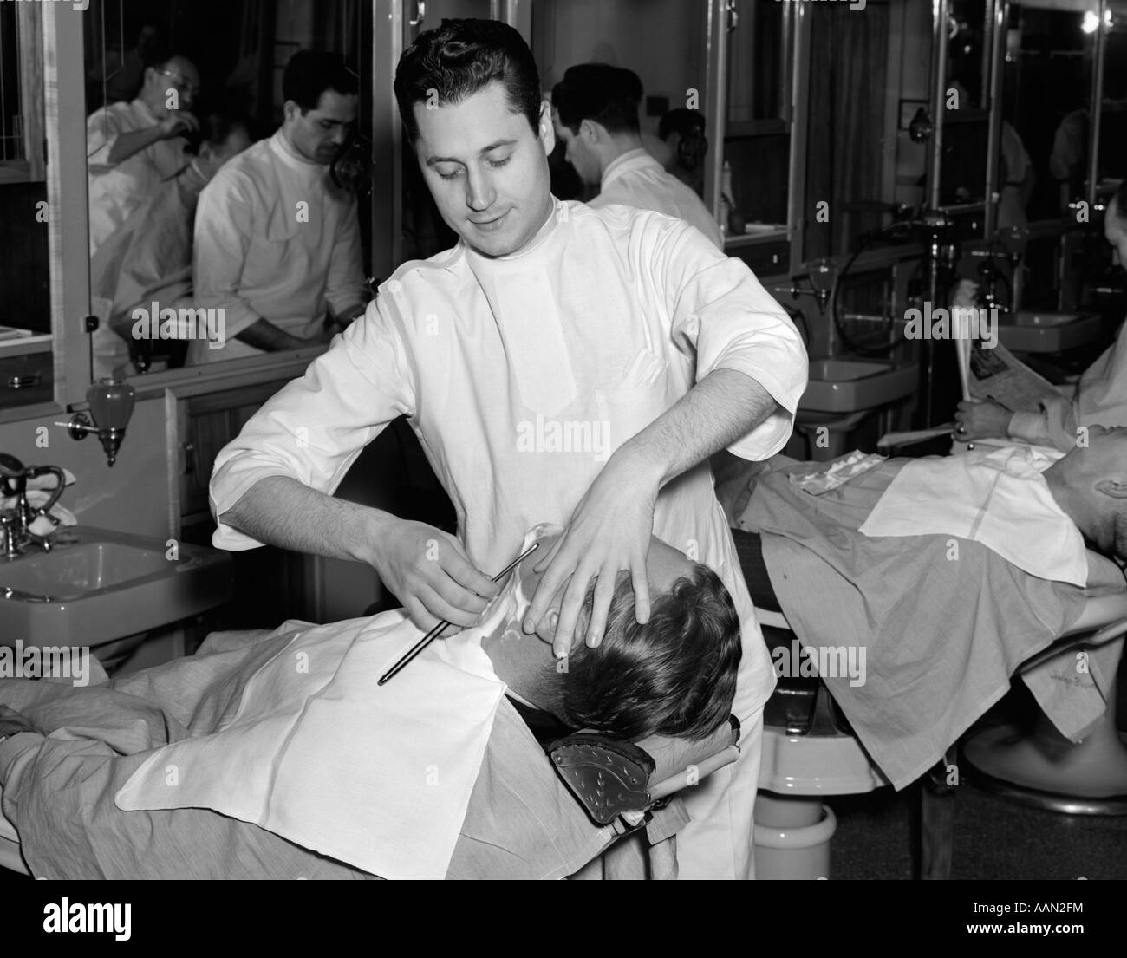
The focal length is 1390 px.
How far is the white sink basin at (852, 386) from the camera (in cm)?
438.7
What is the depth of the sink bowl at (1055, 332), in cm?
544.1
